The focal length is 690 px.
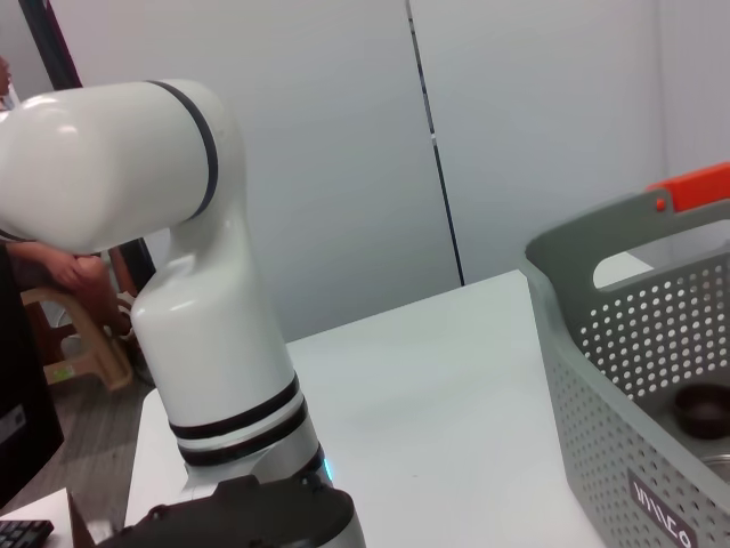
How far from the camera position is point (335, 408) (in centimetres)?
66.9

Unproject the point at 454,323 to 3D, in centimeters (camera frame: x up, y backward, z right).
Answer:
(-4.9, -75.7, 9.1)

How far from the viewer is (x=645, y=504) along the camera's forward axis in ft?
1.18

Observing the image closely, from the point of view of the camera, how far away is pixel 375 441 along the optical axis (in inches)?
23.93

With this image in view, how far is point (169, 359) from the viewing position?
366mm

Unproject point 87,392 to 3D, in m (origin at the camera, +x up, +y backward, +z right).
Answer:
(-0.385, -2.366, -0.965)

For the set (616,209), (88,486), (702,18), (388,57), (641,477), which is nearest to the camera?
(641,477)

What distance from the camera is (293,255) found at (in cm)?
88.9

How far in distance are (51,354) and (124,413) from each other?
0.34m

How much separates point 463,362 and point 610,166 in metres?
0.36

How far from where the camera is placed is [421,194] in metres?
0.88

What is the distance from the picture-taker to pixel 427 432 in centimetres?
60.1

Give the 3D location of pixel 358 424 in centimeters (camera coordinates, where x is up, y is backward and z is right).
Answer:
(-13.4, -63.7, -1.2)

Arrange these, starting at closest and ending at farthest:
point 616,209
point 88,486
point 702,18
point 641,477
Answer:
point 641,477
point 616,209
point 702,18
point 88,486

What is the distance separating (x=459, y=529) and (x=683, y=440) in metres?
0.18

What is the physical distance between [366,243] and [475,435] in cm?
37.4

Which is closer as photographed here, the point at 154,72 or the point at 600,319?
the point at 600,319

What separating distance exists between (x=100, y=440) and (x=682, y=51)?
1884mm

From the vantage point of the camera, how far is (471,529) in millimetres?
494

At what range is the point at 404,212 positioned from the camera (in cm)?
88.9

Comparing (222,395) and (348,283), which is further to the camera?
(348,283)

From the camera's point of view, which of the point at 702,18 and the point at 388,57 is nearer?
the point at 702,18

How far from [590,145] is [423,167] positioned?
20.7 centimetres
